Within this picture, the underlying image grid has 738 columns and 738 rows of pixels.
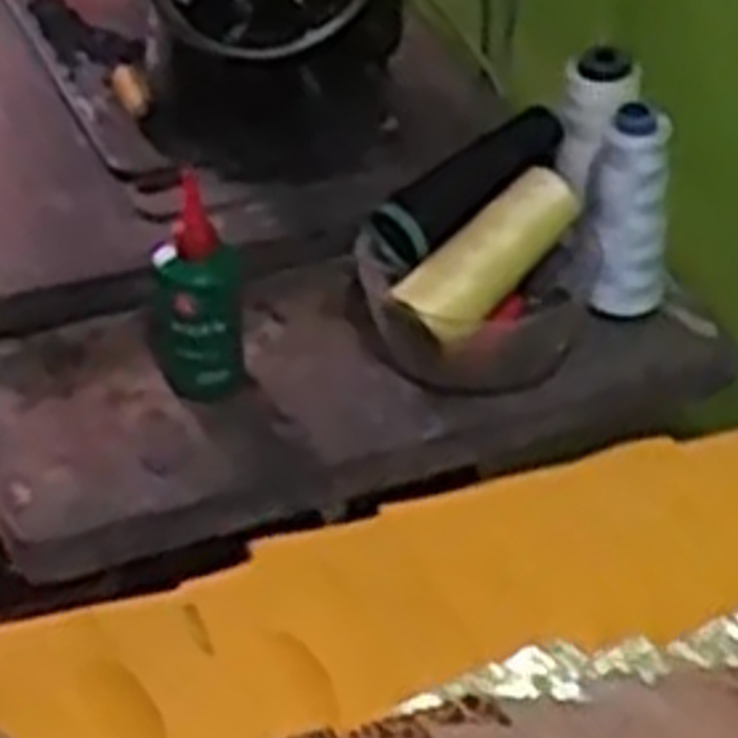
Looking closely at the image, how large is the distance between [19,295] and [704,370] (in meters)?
0.370

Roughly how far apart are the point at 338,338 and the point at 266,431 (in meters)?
0.116

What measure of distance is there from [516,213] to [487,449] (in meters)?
0.123

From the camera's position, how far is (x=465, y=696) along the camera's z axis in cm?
73.5

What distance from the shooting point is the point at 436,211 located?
37.06 inches

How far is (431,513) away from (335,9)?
1.104ft

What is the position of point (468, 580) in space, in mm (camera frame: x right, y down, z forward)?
(44, 93, 796)

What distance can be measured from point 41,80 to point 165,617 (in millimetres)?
473

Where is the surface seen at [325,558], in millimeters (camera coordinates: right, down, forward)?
(-19, 84, 806)

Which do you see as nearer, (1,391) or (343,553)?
(343,553)

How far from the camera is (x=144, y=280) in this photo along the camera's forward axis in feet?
3.226

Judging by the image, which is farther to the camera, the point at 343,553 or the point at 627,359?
the point at 627,359

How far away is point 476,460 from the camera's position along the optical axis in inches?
36.21

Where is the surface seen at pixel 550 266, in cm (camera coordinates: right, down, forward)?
(9.6, -5.4, 96.1)

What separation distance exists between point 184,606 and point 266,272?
0.968 ft

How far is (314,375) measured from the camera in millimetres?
990

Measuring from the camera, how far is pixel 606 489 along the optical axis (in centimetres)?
81.9

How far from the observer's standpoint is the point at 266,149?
107.9 cm

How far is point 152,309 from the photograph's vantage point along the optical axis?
967 millimetres

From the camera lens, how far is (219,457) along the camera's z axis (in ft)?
2.931

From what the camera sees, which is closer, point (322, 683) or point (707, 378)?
point (322, 683)
